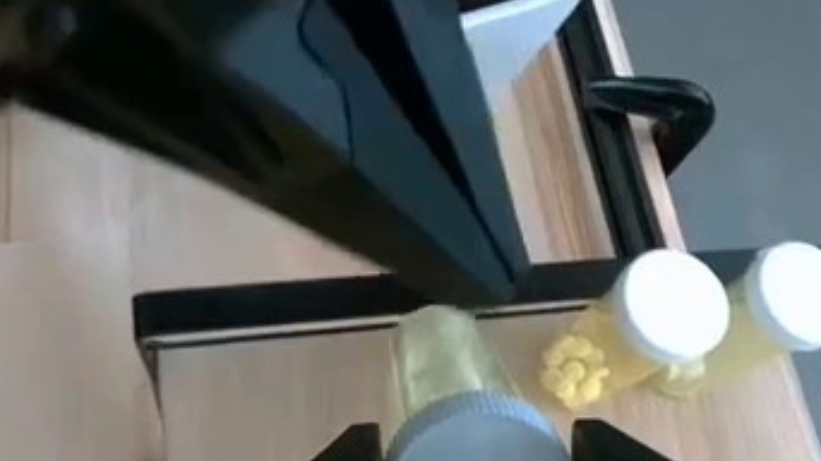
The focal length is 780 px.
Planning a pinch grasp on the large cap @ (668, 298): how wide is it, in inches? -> 1.0 in
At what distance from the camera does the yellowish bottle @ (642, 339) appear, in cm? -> 17.9 cm
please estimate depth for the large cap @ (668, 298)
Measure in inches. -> 7.1 in
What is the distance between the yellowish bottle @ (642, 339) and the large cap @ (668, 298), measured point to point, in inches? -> 0.4 in
